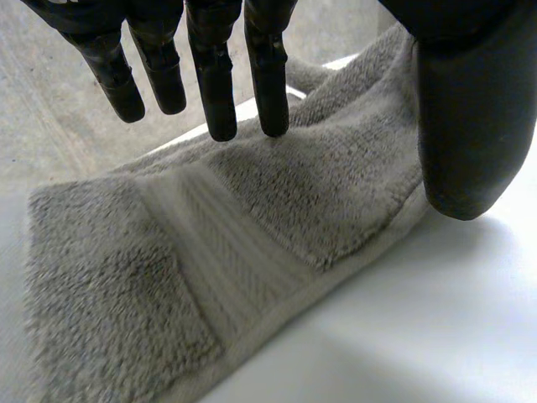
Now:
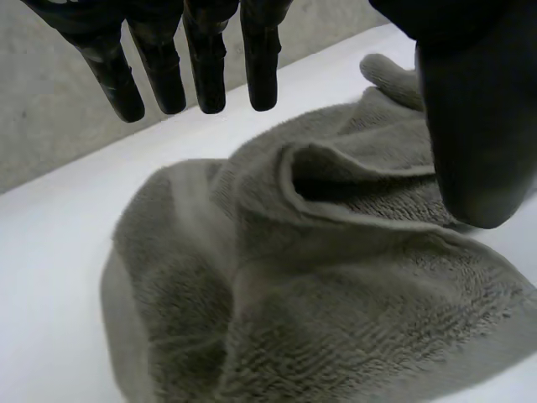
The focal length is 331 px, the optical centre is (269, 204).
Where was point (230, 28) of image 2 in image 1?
hidden
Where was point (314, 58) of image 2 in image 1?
[248, 103]
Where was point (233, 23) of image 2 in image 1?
hidden
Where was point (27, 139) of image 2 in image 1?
out of view
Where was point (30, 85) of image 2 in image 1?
out of view
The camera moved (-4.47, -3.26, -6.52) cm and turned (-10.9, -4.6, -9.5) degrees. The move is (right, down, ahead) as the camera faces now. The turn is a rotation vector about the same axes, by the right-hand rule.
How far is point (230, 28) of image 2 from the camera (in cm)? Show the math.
In image 1: hidden, so can't triangulate
Estimated depth ≈ 68.0 cm
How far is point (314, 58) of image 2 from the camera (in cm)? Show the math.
In image 1: (248, 103)
Lens distortion: small
With the camera's turn undone = (248, 103) rotated by (10.9, 4.6, 9.5) degrees = (298, 29)
Shift in y = 29 − 58 = -29 px
Pixels from centre = 29 − 204 = -175 px
Depth = (focal length × move down − pixels from centre × move ahead) / shift = (331 × (-3.26) − (-175) × (-6.52)) / (-29) = (-1079.06 − 1141) / (-29) = -2220.06 / (-29) = 76.6 cm
